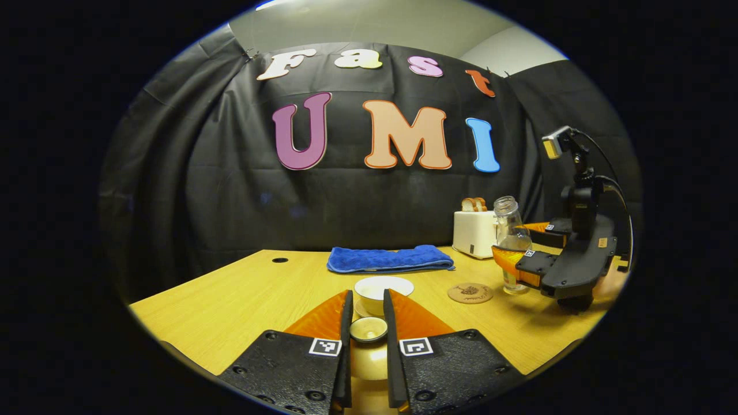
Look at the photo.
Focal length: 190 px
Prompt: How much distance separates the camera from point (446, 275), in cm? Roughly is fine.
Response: 42 centimeters

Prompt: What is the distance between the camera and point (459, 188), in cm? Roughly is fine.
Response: 69 centimeters

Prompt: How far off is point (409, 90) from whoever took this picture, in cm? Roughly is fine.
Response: 63 centimeters

